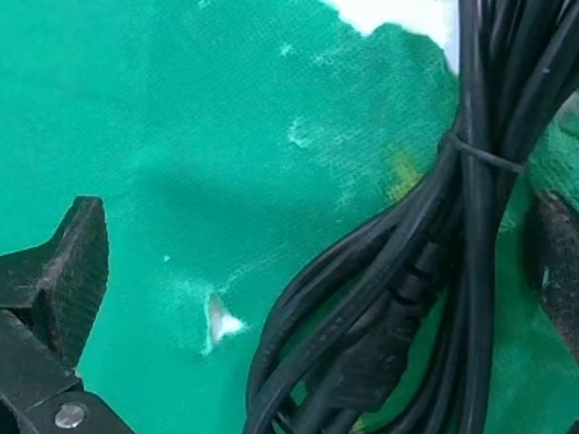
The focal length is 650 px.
Camera distance of the spot at pixel 270,35?
(A) 16 centimeters
(B) 8 centimeters
=> A
in the picture how much farther away the spot at pixel 253,306 is than the spot at pixel 317,343
(A) 4 centimeters
(B) 3 centimeters
=> B
What's the distance to the spot at pixel 558,178 from the camera position?
(A) 28 centimeters
(B) 14 centimeters
=> B
Which is the more distant of the spot at pixel 449,370 and the spot at pixel 249,148?
(A) the spot at pixel 449,370
(B) the spot at pixel 249,148
=> B
